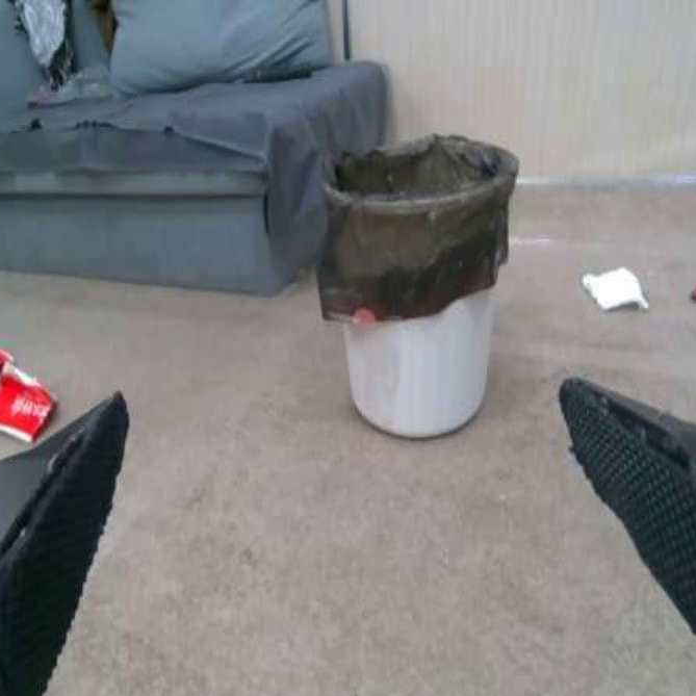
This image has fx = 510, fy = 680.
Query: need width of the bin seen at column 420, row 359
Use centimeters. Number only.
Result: 22.1
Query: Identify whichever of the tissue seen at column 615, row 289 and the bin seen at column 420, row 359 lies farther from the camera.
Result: tissue
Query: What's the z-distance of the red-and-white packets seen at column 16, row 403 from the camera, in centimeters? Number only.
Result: 83.8
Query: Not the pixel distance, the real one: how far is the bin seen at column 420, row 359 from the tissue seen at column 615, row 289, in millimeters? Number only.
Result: 534
